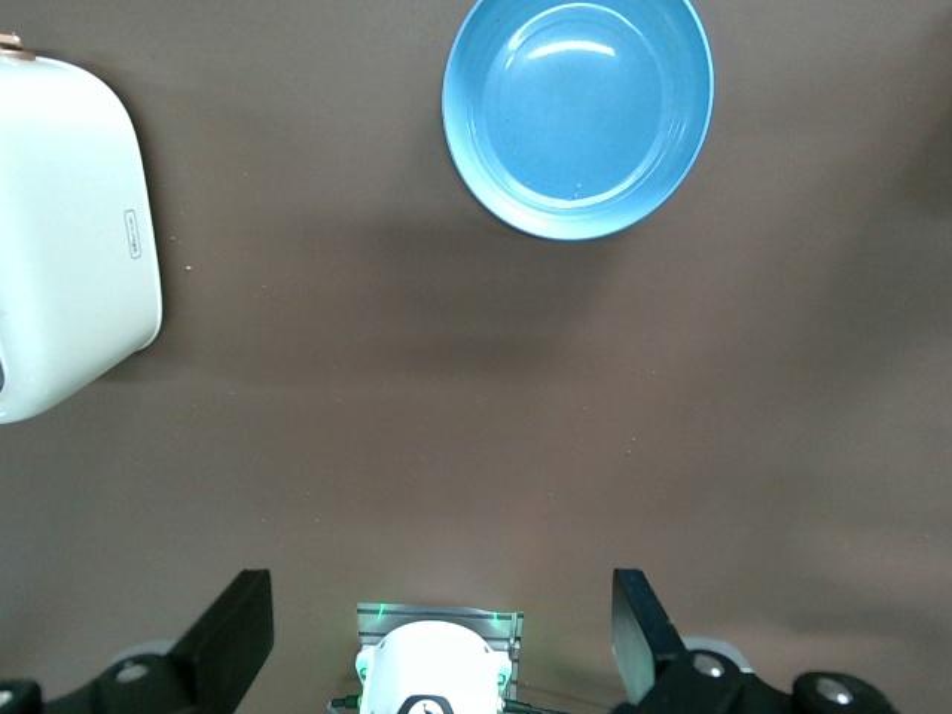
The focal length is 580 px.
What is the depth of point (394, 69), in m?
0.434
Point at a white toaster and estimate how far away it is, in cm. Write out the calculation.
Location: (81, 290)
Opposite edges: (81, 70), (81, 387)
Apparent size = 387 - 70 = 317 px
Real size ≈ 22.8 cm
Depth = focal length * real size / apparent size = 580 * 22.8 / 317 = 41.7 cm
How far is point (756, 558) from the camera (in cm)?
63.5
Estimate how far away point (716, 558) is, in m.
0.636
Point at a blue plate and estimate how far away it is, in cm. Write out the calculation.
Location: (576, 103)
Opposite edges: (444, 119), (708, 119)
Apparent size = 708 - 444 = 264 px
Real size ≈ 19.6 cm
Depth = focal length * real size / apparent size = 580 * 19.6 / 264 = 43.1 cm
